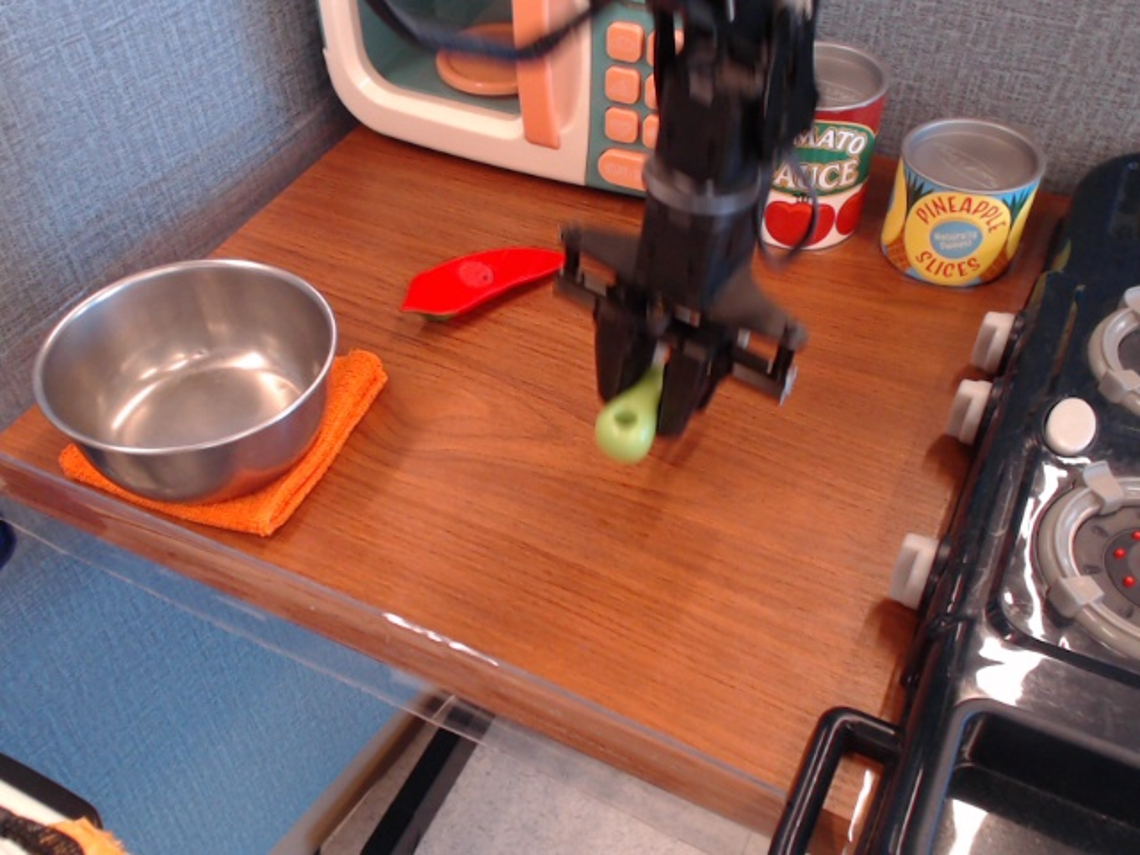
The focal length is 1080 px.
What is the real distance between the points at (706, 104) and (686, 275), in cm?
6.4
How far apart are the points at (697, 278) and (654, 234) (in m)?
0.021
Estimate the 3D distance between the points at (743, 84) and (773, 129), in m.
0.017
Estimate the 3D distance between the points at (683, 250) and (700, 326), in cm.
4.2
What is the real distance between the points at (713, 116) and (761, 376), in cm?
10.0
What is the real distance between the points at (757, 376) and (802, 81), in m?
0.107
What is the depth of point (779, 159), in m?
0.352
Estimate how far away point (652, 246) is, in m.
0.378
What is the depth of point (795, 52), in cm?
31.8
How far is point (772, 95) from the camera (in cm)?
32.0
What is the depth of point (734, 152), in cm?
34.0
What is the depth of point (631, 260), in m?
0.399
